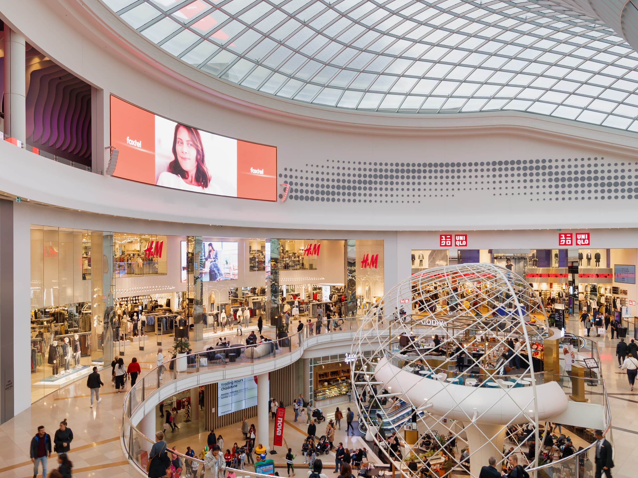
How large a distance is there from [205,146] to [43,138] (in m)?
7.39

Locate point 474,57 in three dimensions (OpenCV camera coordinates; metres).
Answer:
(8.85, -10.31, 28.55)

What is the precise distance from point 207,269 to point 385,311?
12.4 meters

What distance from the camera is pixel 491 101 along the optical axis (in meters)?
32.3

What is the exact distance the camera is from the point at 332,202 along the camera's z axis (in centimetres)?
3121

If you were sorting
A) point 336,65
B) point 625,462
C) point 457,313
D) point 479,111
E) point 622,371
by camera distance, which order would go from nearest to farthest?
point 625,462 → point 457,313 → point 622,371 → point 336,65 → point 479,111

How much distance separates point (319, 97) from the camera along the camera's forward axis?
30189mm

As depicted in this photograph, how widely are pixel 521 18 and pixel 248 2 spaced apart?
13226 mm

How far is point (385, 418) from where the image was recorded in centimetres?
1442

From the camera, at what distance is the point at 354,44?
26471mm

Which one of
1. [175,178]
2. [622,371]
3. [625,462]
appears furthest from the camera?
[175,178]

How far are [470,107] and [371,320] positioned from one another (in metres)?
18.1

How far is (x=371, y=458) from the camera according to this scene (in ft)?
58.2

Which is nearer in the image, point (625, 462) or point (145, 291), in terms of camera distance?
point (625, 462)

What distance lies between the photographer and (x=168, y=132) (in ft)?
76.5

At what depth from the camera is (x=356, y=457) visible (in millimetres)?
14372

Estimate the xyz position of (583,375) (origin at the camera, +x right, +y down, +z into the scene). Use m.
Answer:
(8.28, 4.28, 15.35)

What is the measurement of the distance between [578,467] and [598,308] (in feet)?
88.1

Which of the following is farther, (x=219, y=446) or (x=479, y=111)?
(x=479, y=111)

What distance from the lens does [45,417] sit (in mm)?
13606

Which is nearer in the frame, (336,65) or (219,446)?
(219,446)

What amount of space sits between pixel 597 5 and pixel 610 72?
12112 mm

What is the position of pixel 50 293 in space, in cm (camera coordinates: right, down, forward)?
(-1026, 209, 1871)
